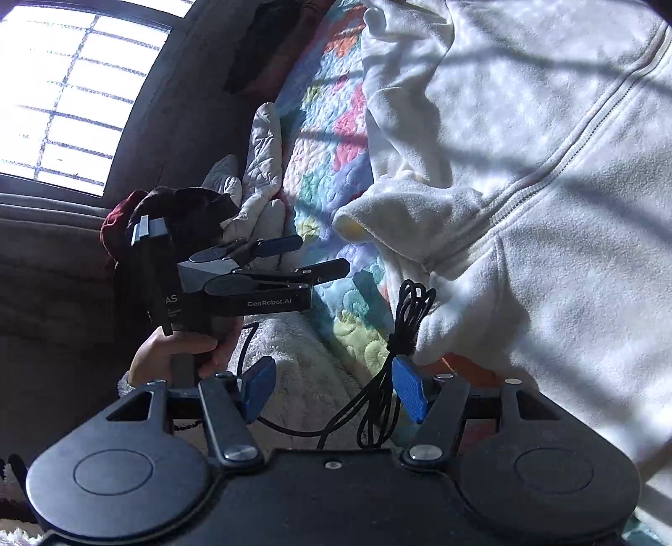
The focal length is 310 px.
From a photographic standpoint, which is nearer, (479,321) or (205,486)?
(205,486)

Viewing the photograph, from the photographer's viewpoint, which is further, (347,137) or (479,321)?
(347,137)

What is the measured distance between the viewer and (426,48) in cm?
29.6

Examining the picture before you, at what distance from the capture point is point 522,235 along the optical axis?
202 millimetres

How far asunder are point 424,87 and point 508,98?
114 millimetres

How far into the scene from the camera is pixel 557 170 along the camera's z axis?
18.0 cm

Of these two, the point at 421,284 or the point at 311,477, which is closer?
the point at 311,477

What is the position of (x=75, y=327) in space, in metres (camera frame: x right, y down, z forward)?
(-0.666, 0.095, 0.601)

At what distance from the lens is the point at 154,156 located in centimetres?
86.7

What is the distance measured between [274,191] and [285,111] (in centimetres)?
22.1

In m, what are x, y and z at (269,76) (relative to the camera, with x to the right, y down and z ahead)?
(-0.164, -0.550, 0.650)

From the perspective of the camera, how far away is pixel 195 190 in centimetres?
49.3

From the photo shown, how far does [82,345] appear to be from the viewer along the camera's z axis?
60.9cm

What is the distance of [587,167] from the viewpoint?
0.519 ft

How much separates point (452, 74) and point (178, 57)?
3.112ft

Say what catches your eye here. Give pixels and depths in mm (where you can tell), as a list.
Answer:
- fluffy white cloth [294, 349]: 313 mm
- jacket [525, 168]: 204 mm
- barred window [63, 84]
- black cable [403, 319]

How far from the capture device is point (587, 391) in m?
0.147

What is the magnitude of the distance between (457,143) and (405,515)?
30.7 centimetres
